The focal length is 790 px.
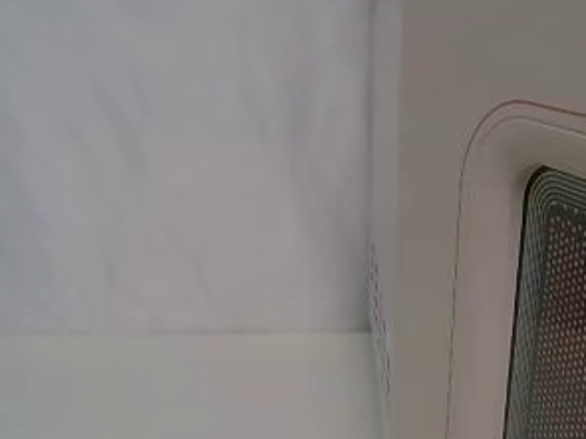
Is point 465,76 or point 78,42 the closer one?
point 465,76

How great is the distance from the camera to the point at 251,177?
21.46 inches

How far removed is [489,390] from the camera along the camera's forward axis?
0.238 meters

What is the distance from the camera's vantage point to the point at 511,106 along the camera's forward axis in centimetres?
19.9

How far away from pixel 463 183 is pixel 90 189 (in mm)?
373

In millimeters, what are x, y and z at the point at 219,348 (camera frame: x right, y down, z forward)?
(-50, 90, 555)

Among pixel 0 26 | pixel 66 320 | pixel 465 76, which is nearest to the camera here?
pixel 465 76

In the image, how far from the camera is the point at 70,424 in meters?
0.469

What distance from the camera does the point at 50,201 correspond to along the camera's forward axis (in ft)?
1.836

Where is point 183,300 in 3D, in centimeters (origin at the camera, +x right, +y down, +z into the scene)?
(-7.6, 5.9, 57.6)

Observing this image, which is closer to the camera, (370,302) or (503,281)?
(503,281)

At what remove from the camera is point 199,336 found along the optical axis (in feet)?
1.882

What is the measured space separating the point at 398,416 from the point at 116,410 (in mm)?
262

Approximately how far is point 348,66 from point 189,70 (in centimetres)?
10.0

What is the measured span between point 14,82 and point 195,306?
0.605 ft

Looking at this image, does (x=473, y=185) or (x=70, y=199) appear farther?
(x=70, y=199)

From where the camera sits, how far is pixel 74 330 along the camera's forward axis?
1.923 feet

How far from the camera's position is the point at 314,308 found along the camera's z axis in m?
0.571

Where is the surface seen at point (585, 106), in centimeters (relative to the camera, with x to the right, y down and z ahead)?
(6.4, -2.5, 17.0)

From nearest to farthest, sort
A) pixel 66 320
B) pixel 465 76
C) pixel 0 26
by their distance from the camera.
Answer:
1. pixel 465 76
2. pixel 0 26
3. pixel 66 320

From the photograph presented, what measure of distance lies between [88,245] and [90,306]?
4.6cm

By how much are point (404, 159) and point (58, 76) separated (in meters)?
0.347

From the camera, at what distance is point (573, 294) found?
7.50 inches
